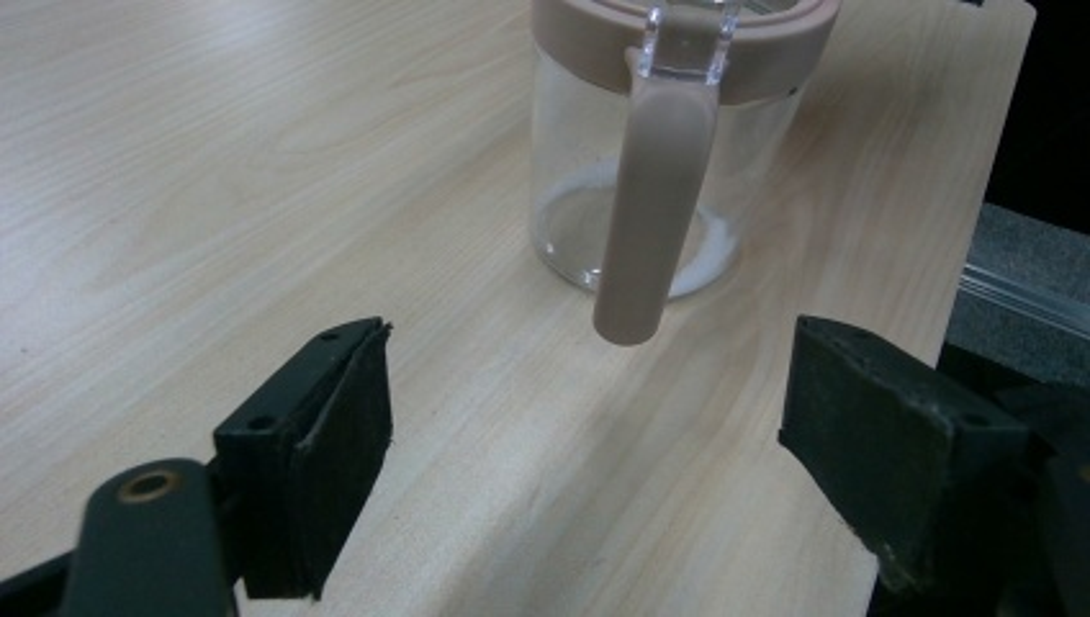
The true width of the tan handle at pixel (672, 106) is 1.7 centimetres.
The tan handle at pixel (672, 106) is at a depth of 11.2 centimetres.
